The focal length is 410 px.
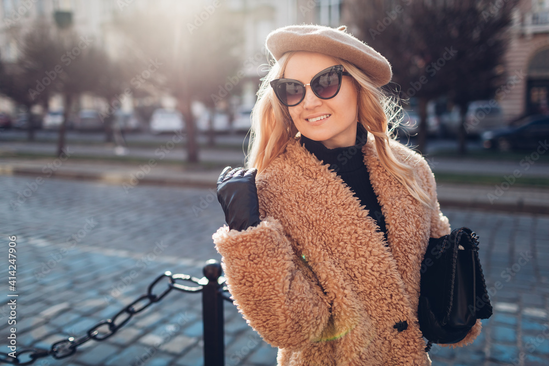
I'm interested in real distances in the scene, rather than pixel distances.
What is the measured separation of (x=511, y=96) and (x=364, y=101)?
2652 cm

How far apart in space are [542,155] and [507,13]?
5.83 metres

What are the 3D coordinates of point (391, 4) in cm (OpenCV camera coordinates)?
(316, -482, 1100)

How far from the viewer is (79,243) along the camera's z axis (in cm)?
547

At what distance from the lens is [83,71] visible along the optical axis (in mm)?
17125

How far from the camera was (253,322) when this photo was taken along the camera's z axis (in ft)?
4.42

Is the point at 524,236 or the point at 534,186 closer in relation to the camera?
the point at 524,236

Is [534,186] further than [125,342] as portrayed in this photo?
Yes

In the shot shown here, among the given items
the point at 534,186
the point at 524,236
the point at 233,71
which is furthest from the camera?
the point at 233,71

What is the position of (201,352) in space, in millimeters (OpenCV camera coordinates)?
(-540, 1260, 3025)

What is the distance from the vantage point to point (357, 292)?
4.81 feet

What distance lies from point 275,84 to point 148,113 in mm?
33665

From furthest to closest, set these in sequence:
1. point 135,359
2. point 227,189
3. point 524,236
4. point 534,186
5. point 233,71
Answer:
point 233,71 → point 534,186 → point 524,236 → point 135,359 → point 227,189

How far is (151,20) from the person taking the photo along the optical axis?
1243cm

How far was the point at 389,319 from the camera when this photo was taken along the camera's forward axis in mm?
1470

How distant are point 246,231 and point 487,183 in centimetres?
867

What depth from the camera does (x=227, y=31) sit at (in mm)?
14461

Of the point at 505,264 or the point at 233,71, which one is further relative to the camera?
the point at 233,71

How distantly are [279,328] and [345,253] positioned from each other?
1.14 ft

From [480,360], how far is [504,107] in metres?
25.6

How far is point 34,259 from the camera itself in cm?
485

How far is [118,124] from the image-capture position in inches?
906

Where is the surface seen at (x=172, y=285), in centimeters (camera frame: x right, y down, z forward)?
(-60, 60, 240)
